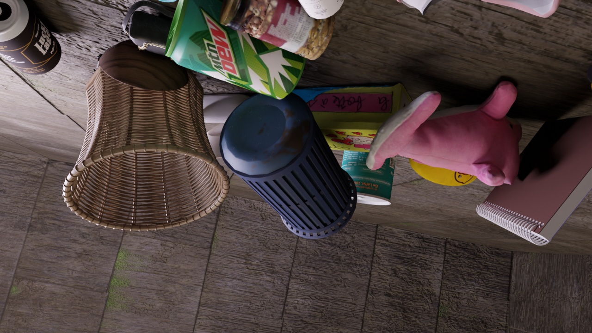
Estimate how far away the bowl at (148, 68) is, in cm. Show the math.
Endpoints: (105, 51), (182, 87)
Actual size ≈ 11.8 cm
Size in pixels = √((182 − 105)² + (87 − 51)²) = 85 px
Focal length ≈ 420 px
Depth = focal length × actual size / size in pixels = 420 × 11.8 / 85 = 58.3 cm
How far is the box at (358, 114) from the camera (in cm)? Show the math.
Endpoints: (293, 92), (405, 88)
Actual size ≈ 18.2 cm
Size in pixels = √((405 − 293)² + (92 − 88)²) = 112 px
Depth = focal length × actual size / size in pixels = 420 × 18.2 / 112 = 68.2 cm
